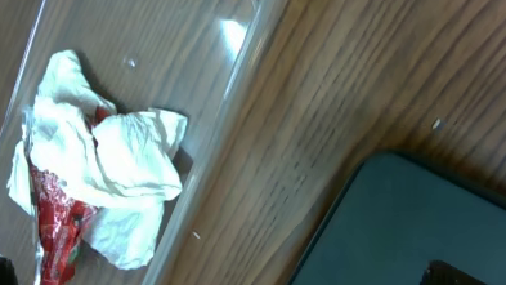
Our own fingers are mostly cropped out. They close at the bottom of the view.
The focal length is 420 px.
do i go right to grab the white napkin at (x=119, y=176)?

no

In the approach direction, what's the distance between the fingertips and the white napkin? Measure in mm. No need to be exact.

152

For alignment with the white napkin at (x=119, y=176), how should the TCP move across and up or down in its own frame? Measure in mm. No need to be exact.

62 to the left, 64 down

